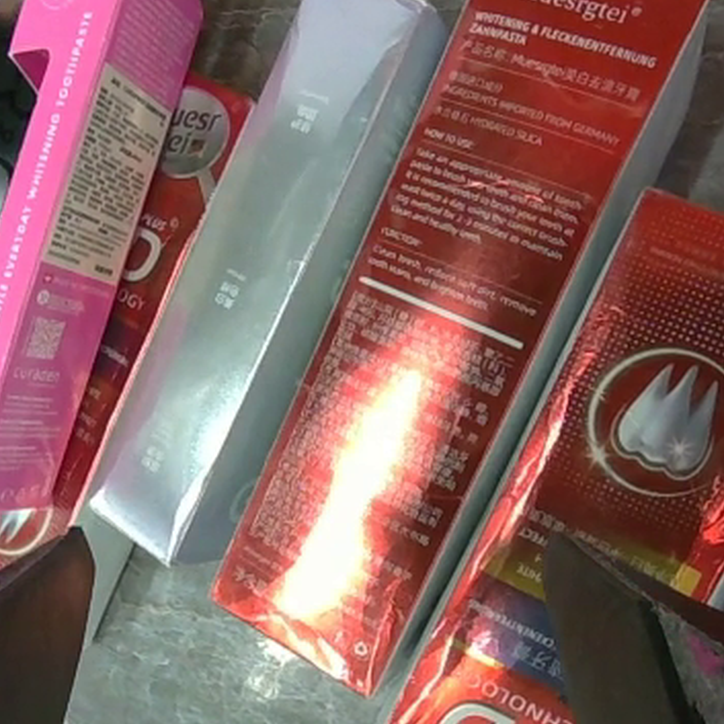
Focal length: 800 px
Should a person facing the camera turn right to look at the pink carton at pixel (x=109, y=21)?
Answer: yes
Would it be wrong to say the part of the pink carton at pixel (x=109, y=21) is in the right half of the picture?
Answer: yes
